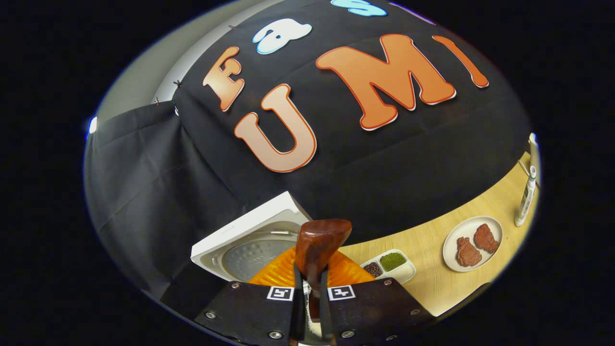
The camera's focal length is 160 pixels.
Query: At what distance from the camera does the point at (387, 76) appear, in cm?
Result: 30.8 cm
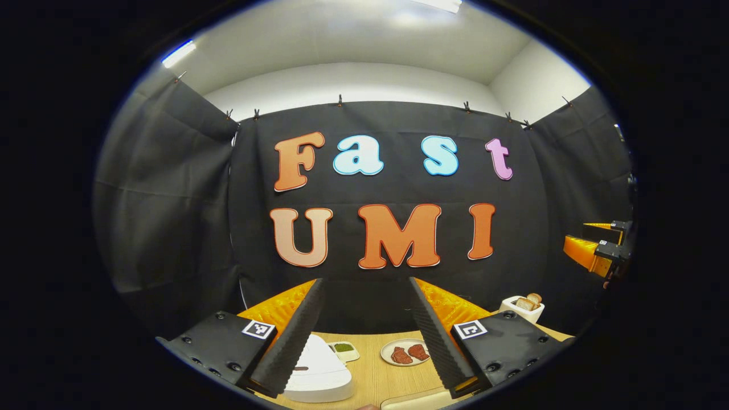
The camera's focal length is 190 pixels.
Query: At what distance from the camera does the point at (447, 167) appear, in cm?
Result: 74.7 cm
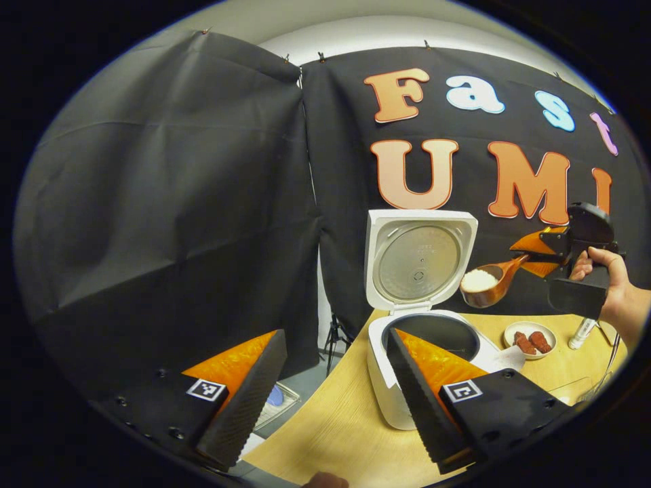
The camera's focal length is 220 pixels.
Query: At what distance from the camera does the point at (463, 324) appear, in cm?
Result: 37.7 cm
